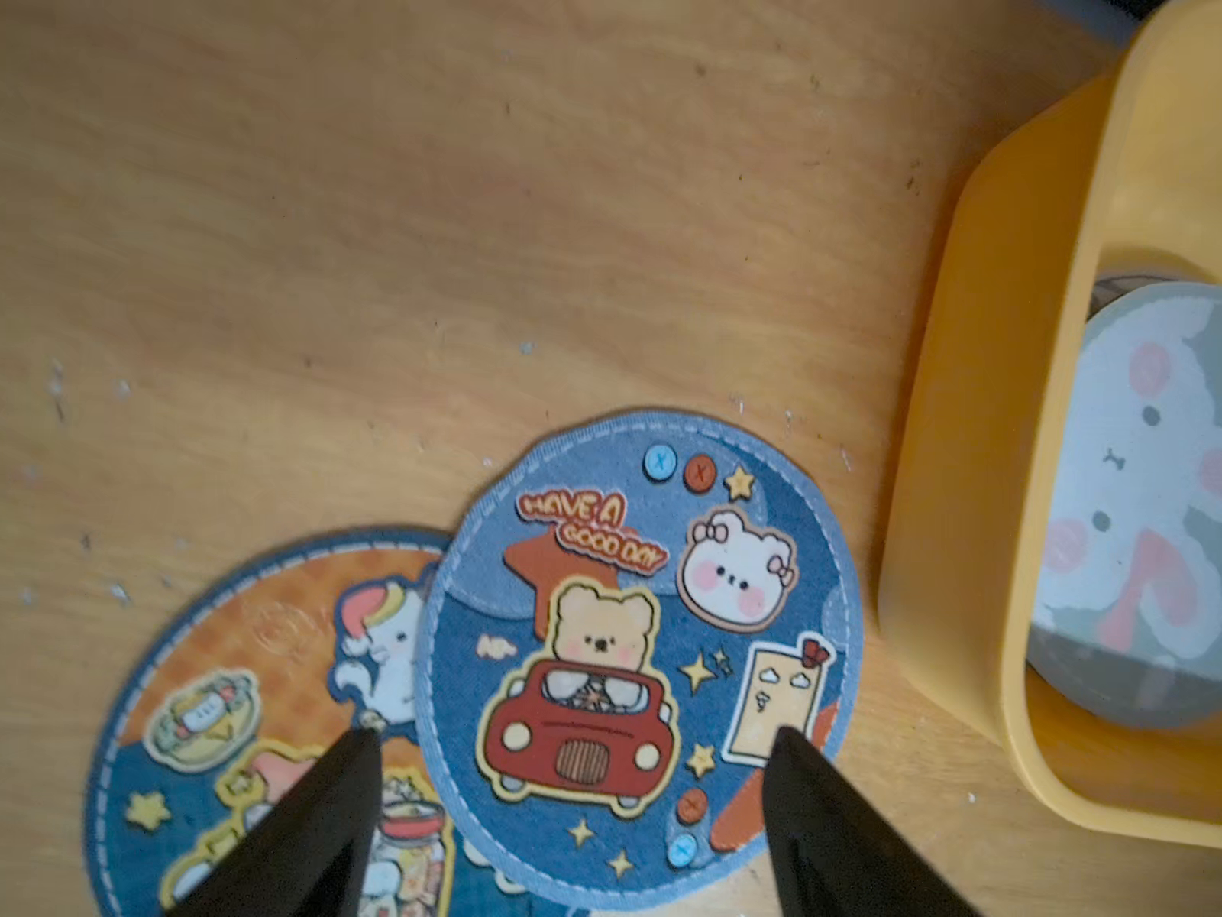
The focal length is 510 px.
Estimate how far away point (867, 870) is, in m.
0.064
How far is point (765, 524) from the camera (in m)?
0.210
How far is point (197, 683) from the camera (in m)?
0.173
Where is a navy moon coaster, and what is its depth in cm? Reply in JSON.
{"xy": [643, 625], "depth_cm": 20.2}
